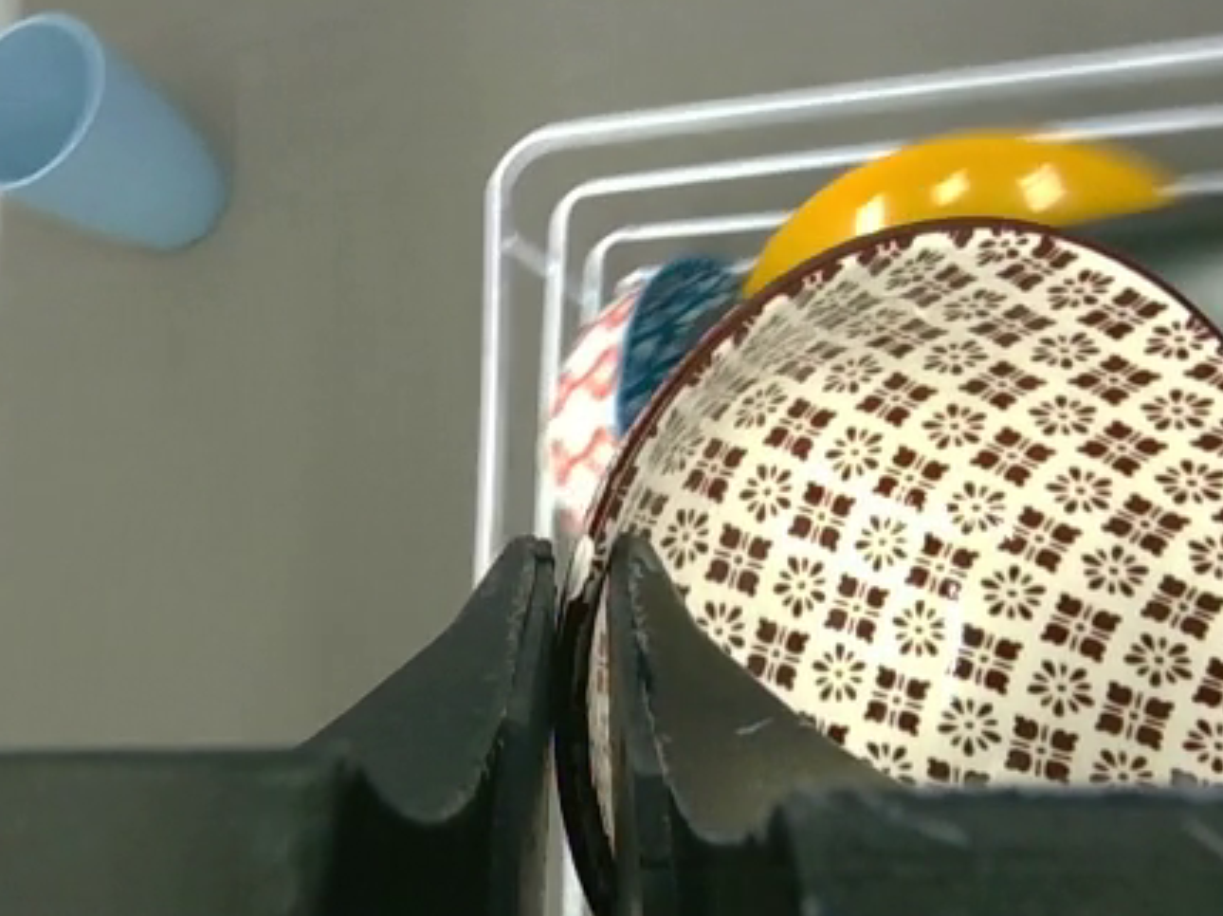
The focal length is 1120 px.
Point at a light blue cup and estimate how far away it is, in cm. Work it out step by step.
Location: (126, 160)
Endpoints: (36, 210), (147, 80)
Apparent size = √((147 − 36)² + (210 − 80)²) = 171 px
Real size ≈ 7.3 cm
Distance from the camera = focal length × real size / apparent size = 1120 × 7.3 / 171 = 47.8 cm
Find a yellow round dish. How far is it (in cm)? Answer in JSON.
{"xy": [968, 174], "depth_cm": 31.5}
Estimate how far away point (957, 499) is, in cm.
18.3
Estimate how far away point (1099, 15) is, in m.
0.429
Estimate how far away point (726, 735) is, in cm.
8.2
